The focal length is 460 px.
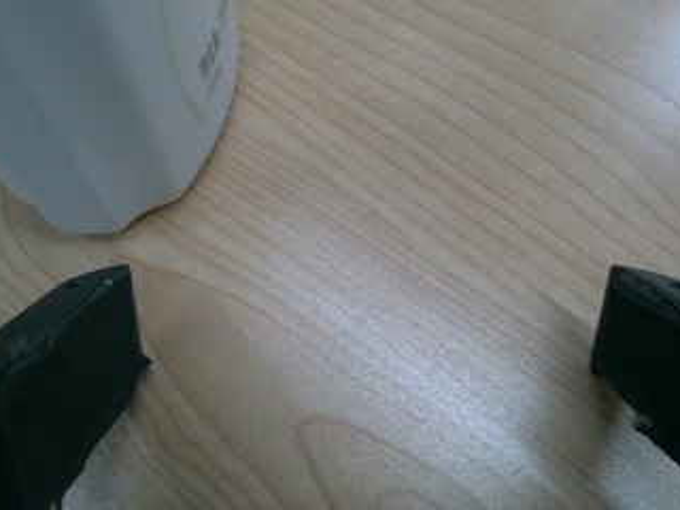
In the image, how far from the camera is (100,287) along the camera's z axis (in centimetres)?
7.2

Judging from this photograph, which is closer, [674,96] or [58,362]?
[58,362]

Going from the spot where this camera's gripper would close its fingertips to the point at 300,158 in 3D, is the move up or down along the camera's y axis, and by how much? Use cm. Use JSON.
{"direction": "up", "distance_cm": 3.1}

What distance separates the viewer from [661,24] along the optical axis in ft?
0.479

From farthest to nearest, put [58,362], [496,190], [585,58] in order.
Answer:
[585,58] → [496,190] → [58,362]

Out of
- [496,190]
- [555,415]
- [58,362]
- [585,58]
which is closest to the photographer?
[58,362]

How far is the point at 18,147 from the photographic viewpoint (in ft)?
0.261

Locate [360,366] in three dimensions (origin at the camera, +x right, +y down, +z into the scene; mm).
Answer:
(4, 23, 96)

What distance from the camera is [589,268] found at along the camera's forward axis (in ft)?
0.354

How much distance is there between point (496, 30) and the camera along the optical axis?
0.470ft

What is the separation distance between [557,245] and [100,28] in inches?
4.02

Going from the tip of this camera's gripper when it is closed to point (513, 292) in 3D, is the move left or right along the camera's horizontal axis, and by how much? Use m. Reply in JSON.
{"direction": "right", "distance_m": 0.034}

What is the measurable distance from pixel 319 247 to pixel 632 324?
6.3 centimetres

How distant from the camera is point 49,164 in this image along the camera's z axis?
0.084m

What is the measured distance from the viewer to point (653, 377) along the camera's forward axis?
71 millimetres

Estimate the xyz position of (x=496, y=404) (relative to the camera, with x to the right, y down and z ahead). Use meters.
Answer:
(0.031, 0.030, 0.094)

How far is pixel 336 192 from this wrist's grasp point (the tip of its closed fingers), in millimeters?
23

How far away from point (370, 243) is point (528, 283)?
0.120 ft

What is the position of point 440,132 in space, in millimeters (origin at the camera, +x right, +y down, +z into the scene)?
(27, -33, 125)

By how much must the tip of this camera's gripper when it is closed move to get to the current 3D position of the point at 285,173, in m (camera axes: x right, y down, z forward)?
(-0.019, -0.027, 0.005)

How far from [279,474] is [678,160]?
0.409 ft

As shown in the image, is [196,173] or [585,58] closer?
[196,173]

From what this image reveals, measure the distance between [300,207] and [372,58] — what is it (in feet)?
0.182

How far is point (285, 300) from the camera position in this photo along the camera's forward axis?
0.335 ft

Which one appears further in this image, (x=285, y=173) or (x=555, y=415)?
(x=285, y=173)

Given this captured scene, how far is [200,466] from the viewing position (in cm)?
8.7

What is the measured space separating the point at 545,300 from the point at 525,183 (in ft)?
0.103
